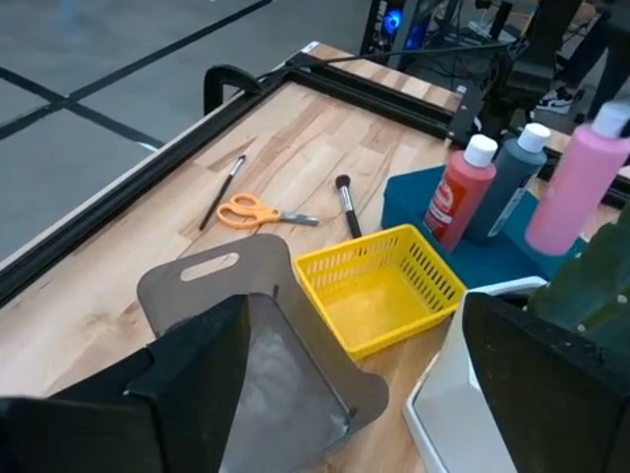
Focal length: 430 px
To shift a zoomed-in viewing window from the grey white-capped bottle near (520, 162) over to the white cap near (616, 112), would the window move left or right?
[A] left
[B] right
B
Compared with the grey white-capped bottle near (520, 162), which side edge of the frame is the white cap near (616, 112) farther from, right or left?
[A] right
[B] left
B
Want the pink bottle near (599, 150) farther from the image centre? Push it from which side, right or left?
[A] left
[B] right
A
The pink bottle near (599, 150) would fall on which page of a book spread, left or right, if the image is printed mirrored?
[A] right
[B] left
B
